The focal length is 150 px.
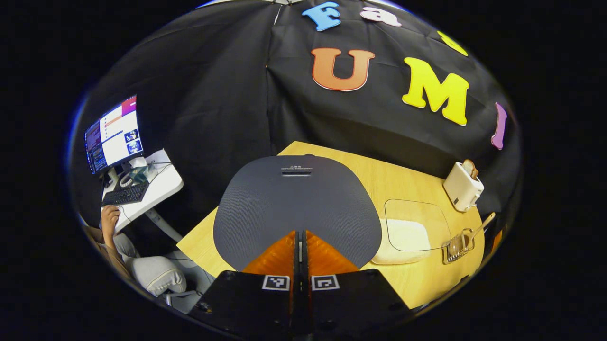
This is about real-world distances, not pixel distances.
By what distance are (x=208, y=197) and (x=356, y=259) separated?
1001 millimetres

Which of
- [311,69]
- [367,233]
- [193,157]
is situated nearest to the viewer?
[367,233]

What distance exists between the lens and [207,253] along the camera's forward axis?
0.765 feet

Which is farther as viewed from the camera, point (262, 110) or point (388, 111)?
point (262, 110)

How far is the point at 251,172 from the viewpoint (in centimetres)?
23.3

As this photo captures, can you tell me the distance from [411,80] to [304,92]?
500mm

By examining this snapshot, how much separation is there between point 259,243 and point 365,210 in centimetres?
13.3

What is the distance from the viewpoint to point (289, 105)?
0.72 metres

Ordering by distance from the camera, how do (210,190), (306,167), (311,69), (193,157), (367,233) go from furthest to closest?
(210,190)
(193,157)
(311,69)
(306,167)
(367,233)

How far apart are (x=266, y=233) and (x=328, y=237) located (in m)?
0.06

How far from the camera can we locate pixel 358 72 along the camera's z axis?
0.48 metres

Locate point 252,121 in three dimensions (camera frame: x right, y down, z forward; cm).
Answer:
(-28.5, -32.7, 77.7)

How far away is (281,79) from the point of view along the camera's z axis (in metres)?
0.64

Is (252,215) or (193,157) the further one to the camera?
(193,157)

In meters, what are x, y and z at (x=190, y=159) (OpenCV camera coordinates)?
(-0.644, -0.084, 0.691)

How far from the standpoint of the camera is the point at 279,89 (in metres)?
0.69

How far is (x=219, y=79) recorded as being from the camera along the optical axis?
534 mm

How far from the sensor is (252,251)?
0.396 feet

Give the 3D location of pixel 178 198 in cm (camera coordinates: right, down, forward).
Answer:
(-71.1, 17.2, 63.8)

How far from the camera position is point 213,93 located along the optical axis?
565mm

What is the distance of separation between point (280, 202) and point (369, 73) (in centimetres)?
66.3

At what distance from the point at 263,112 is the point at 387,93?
647 millimetres

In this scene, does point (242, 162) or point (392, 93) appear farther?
point (242, 162)
